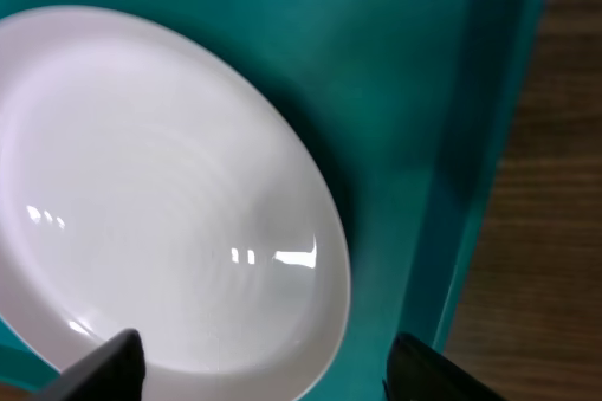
Tell me how far into the scene the teal tray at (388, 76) sits, measured from the camera. Measure in millimetres.
=> 123
lateral delta fingertips to the teal tray
Measure in millimetres. Count right as positive.
=> +39
